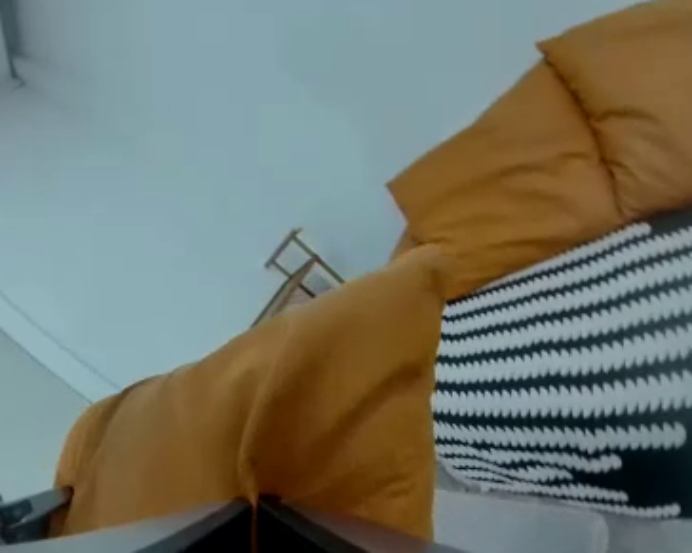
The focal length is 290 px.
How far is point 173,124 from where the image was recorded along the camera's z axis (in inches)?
43.28

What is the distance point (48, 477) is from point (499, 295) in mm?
1701

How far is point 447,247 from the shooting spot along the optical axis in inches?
30.04

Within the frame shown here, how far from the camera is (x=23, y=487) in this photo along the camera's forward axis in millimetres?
463

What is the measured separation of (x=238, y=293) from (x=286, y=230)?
0.364m

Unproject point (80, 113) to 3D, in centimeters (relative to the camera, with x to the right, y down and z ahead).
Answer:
(-127.1, -98.0, 106.6)

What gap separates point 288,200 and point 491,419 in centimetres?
104.8

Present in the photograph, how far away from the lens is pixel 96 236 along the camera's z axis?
92.1 centimetres

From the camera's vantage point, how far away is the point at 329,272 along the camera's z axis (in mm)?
1151

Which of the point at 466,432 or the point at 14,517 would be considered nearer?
the point at 14,517

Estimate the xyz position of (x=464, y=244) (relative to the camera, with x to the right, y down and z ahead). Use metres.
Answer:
(0.287, -0.083, 0.726)

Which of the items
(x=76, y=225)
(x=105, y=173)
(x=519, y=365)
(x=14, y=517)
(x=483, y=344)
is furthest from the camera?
(x=105, y=173)

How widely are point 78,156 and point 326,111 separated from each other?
1149 mm

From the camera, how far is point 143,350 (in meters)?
0.883

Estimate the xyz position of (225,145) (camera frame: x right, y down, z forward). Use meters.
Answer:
(-0.459, -0.563, 1.111)

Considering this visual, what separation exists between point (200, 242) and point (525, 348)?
1.219 metres

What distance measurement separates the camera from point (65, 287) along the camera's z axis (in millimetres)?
777

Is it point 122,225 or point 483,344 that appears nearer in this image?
point 483,344

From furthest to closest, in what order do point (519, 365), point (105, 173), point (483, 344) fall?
point (105, 173) > point (483, 344) > point (519, 365)

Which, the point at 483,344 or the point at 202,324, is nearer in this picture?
the point at 483,344

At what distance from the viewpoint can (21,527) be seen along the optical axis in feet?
0.343

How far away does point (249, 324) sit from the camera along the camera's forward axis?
1.192 m

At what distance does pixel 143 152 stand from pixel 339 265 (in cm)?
110.8
